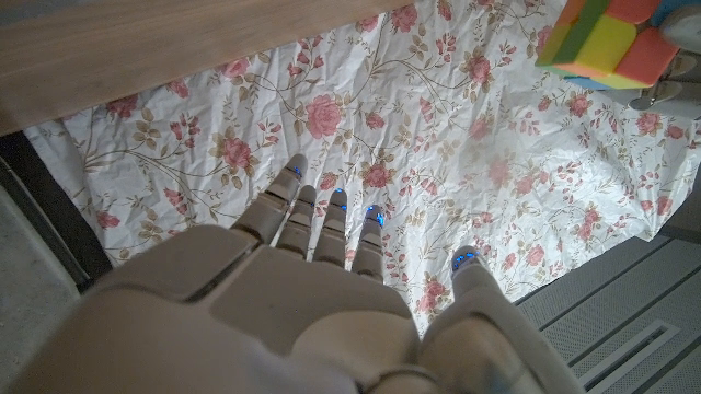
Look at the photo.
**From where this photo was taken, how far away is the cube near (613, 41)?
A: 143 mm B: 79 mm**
A

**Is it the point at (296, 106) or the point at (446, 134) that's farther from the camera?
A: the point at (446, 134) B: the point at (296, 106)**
A

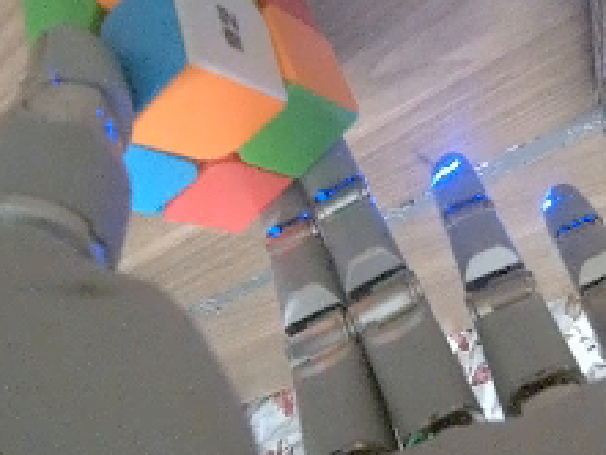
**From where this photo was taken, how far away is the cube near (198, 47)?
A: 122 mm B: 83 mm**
A

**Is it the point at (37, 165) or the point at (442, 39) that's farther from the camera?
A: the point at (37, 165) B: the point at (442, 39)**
B

